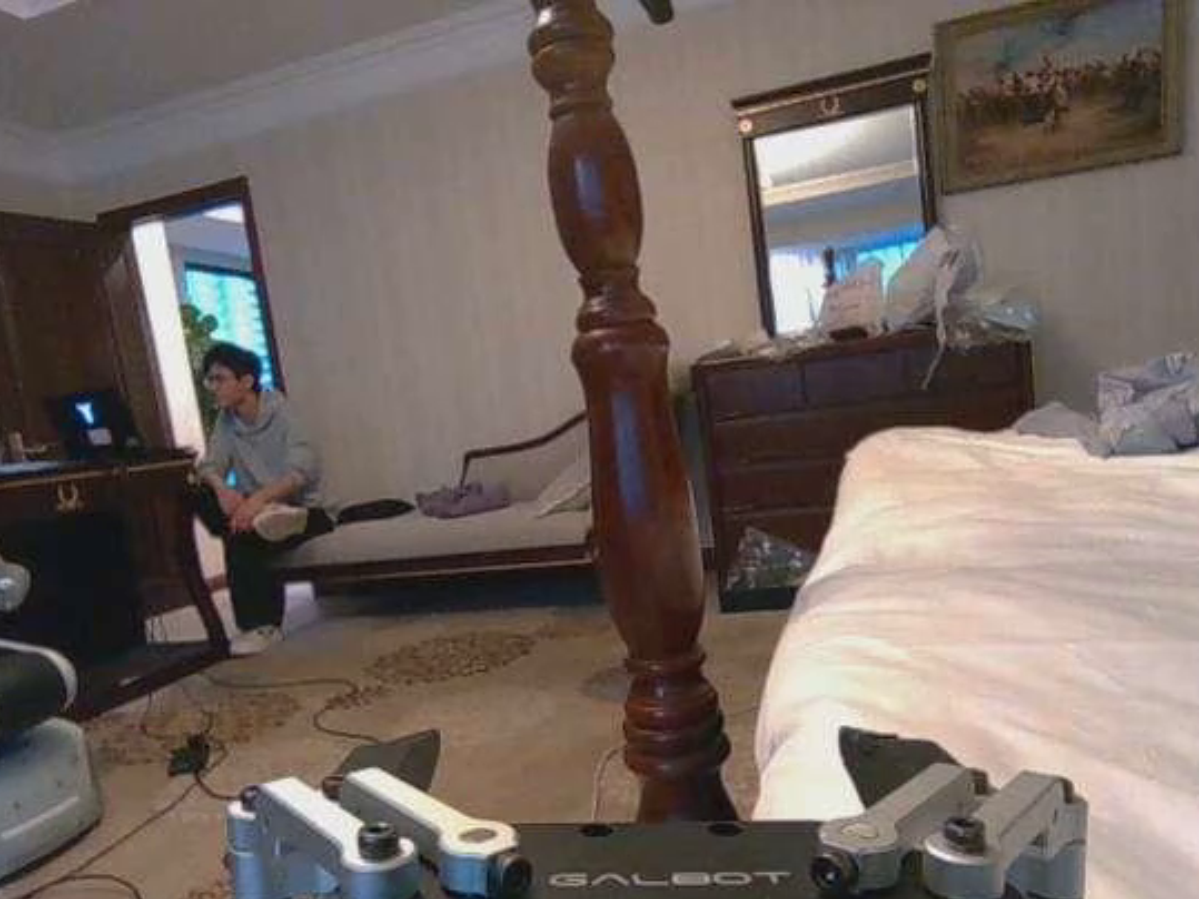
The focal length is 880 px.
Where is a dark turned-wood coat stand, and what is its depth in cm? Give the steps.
Location: (648, 544)
Endpoints: (587, 415), (668, 404)
Apparent size = sqrt((668 - 587)**2 + (415 - 404)**2) = 82 px
Real size ~ 7.3 cm
Distance = focal length * real size / apparent size = 880 * 7.3 / 82 = 78.3 cm
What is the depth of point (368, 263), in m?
3.941
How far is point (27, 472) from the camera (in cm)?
260.0
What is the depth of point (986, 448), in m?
1.372
